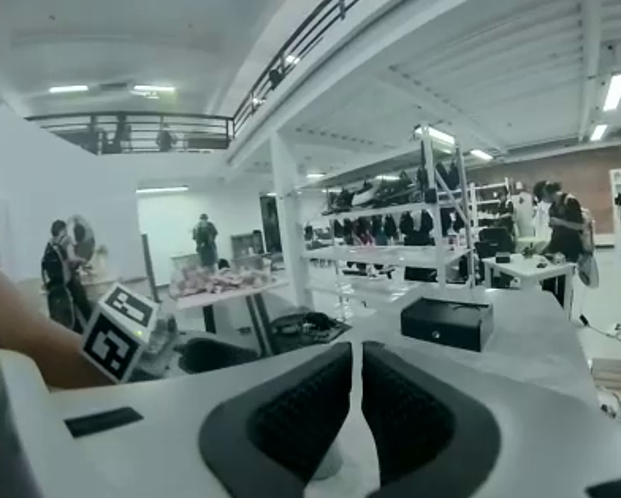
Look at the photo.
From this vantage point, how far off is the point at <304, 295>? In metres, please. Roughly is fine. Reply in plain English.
Maybe 3.3 m.

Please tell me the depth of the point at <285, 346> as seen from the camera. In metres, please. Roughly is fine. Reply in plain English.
Approximately 2.2 m.

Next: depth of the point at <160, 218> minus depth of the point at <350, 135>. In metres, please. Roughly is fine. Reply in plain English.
Depth difference is 1.3 m.

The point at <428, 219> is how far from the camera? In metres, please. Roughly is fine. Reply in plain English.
It's 2.2 m away.

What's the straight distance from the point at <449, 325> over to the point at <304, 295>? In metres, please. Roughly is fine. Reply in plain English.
~2.8 m

